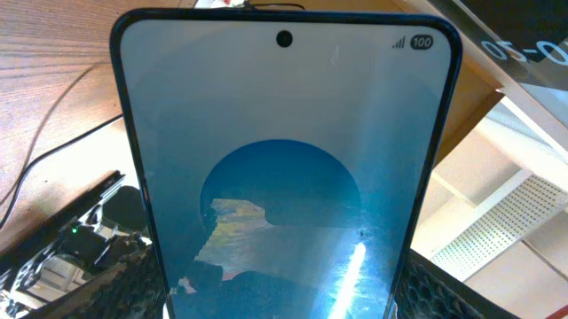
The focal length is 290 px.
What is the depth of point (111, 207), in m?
0.626
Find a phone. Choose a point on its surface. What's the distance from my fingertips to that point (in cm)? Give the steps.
Where the fingertips would meet: at (281, 261), depth ≈ 9.5 cm
Phone: at (287, 103), depth ≈ 6.9 cm
Forward = object depth - fingertip depth = 6.9 - 9.5 = -2.6 cm
Right of the fingertips ≈ 0.2 cm
Down from the fingertips ≈ -4.7 cm
Straight-line distance = sqrt(forward^2 + right^2 + down^2) = sqrt((-2.6)^2 + 0.2^2 + (-4.7)^2) = 5.4 cm
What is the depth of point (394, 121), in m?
0.070
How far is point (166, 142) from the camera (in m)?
0.073
